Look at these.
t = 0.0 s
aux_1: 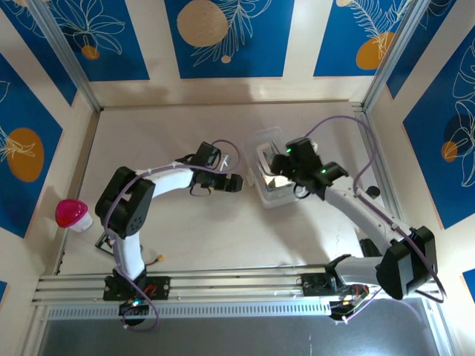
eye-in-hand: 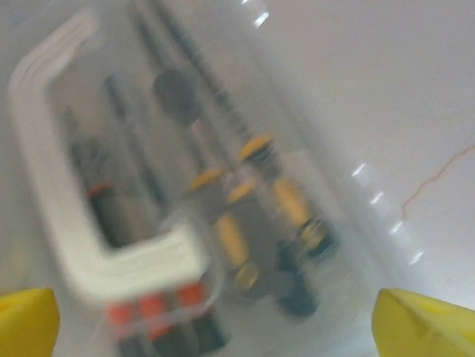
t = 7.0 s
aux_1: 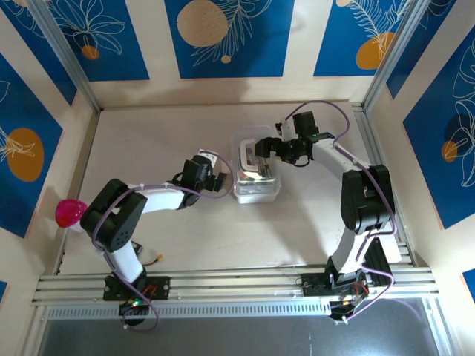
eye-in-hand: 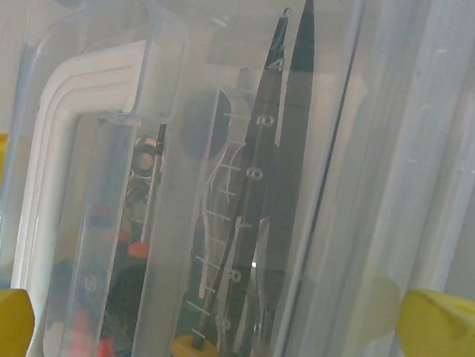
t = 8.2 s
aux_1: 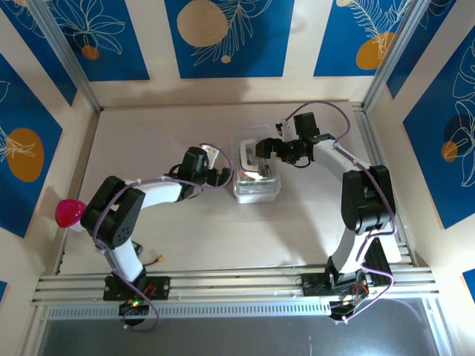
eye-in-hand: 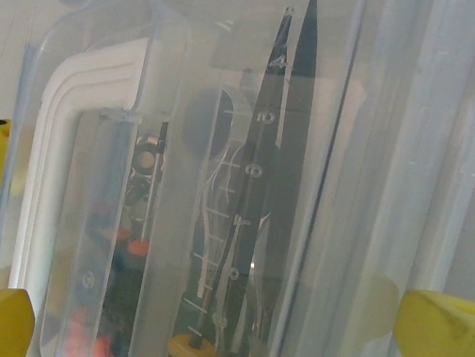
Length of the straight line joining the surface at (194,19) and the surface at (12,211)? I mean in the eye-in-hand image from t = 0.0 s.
~0.223 m
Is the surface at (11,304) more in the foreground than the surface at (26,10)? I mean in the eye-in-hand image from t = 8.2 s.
yes
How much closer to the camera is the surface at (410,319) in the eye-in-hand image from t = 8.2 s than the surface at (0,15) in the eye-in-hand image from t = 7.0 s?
0.356 m
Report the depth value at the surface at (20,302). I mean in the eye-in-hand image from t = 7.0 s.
~0.086 m
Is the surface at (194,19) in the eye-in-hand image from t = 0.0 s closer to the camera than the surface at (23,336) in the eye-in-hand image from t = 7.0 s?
no
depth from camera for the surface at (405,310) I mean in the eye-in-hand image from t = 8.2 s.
~0.096 m
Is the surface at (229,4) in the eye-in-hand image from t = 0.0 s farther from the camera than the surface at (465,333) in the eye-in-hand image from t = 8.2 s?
yes
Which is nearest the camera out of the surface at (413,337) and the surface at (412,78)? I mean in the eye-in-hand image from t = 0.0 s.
the surface at (413,337)
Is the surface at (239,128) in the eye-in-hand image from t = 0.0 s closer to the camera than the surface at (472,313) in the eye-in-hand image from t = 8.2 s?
no
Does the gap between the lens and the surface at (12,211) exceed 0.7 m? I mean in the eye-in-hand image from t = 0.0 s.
no
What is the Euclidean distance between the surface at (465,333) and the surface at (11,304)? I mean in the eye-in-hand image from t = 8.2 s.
~0.097 m
